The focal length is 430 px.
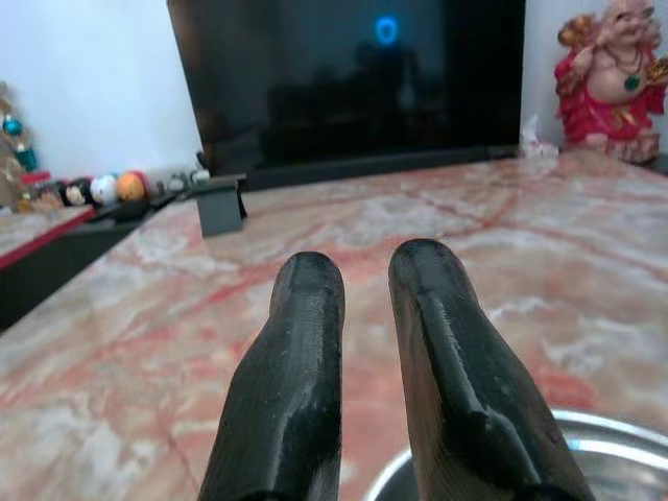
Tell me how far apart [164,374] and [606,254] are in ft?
1.394

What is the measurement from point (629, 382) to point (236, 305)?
0.330m

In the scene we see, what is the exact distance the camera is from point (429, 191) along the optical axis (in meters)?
0.686

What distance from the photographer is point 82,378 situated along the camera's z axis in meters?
0.348

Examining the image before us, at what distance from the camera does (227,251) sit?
0.567m

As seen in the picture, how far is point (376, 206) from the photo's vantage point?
0.649 metres

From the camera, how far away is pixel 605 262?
400 millimetres

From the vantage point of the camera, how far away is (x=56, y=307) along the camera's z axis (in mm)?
482

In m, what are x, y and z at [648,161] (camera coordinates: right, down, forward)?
(0.892, -0.252, 1.200)

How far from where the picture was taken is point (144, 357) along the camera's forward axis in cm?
36.4

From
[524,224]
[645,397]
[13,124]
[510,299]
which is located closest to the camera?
[645,397]

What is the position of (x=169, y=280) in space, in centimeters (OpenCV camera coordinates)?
(-20.2, 3.7, 50.4)

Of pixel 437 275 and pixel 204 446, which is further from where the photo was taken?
pixel 204 446

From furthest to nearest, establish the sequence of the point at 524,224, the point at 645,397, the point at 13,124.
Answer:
1. the point at 13,124
2. the point at 524,224
3. the point at 645,397

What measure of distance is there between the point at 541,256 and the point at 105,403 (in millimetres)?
415

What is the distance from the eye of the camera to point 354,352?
328mm

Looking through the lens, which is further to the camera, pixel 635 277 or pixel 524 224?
pixel 524 224

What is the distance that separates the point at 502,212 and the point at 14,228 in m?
0.921

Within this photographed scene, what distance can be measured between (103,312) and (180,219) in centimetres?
31.4

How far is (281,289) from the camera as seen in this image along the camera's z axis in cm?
9.1

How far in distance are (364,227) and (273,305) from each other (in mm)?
490

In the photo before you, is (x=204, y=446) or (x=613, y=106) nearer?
(x=204, y=446)

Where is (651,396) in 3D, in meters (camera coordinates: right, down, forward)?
(0.188, 0.088, 0.251)
